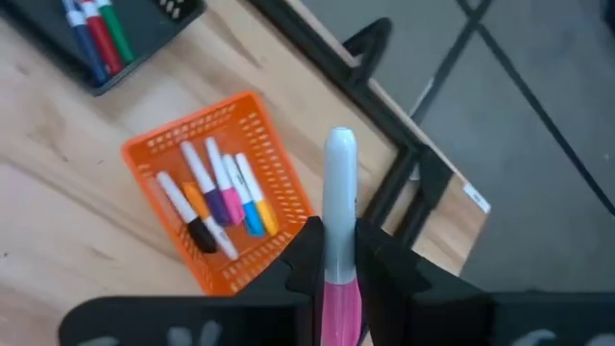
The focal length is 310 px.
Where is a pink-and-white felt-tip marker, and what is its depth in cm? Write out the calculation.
Location: (227, 190)
Opposite edges: (208, 137), (240, 222)
Apparent span = √((240 − 208)² + (222 − 137)²) = 91 px
Actual span ≈ 8.4 cm
Depth = focal length × actual span ÷ apparent span = 310 × 8.4 ÷ 91 = 28.6 cm
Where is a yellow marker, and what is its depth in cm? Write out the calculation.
Location: (265, 210)
Opposite edges: (239, 154), (275, 233)
Apparent span = √((275 − 239)² + (233 − 154)²) = 87 px
Actual span ≈ 8.6 cm
Depth = focal length × actual span ÷ apparent span = 310 × 8.6 ÷ 87 = 30.6 cm
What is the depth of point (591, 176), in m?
2.257
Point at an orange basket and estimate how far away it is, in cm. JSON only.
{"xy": [235, 121], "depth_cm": 30.3}
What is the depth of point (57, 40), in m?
0.246
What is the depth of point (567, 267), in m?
2.111
